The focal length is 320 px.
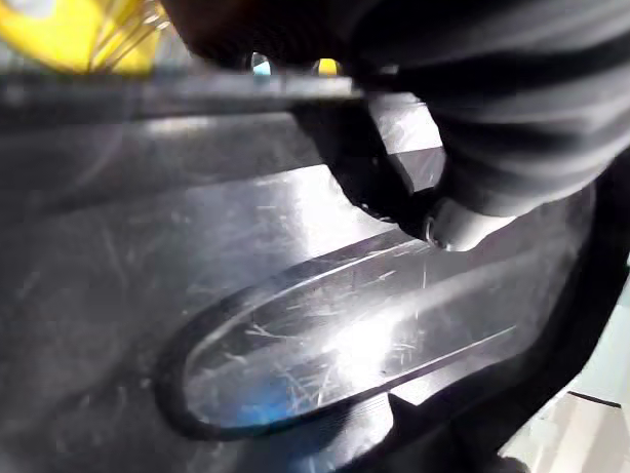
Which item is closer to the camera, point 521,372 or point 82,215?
point 82,215

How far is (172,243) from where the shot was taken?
0.262 feet

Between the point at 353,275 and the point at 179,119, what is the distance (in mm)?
65

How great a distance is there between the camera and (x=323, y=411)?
10.9 centimetres

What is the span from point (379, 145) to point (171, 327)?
0.076m

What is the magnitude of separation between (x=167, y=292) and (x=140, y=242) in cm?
1.4

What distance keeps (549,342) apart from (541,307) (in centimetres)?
2.6

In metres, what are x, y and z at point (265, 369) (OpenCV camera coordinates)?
(-0.015, 0.041, 0.097)

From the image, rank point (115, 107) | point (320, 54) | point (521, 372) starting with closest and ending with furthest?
1. point (115, 107)
2. point (320, 54)
3. point (521, 372)

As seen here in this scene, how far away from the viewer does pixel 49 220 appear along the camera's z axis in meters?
0.068

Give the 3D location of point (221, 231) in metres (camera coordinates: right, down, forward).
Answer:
(-0.024, -0.001, 0.083)

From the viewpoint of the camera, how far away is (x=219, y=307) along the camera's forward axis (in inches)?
3.55

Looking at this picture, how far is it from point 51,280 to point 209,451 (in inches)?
2.47

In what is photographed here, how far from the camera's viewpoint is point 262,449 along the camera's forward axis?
0.099 metres

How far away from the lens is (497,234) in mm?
133

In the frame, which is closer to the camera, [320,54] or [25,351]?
[25,351]

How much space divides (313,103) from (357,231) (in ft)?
0.124

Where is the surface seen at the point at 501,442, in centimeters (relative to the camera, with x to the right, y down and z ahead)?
(7.5, 8.4, 12.2)

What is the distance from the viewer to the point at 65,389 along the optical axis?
0.073m

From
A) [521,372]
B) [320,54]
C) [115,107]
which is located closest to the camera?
[115,107]

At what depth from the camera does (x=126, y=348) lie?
0.080 meters

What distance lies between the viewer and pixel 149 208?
7.6 cm
